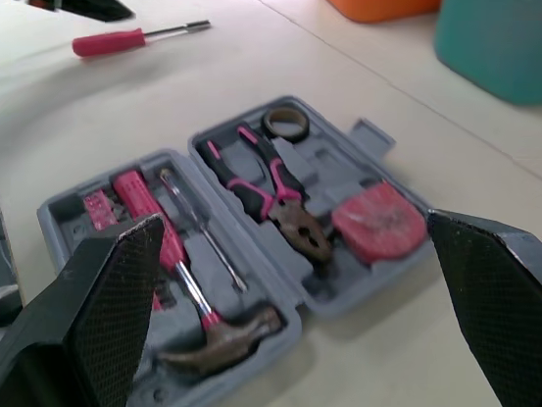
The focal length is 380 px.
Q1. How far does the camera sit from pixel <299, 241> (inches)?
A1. approx. 10.7 inches

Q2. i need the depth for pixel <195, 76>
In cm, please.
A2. approx. 43.0 centimetres

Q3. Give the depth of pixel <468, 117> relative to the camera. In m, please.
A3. approx. 0.370 metres

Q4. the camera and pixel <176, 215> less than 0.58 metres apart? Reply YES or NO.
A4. YES

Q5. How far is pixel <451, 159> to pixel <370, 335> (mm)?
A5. approx. 180 millimetres

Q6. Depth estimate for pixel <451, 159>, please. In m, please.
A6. approx. 0.334 metres

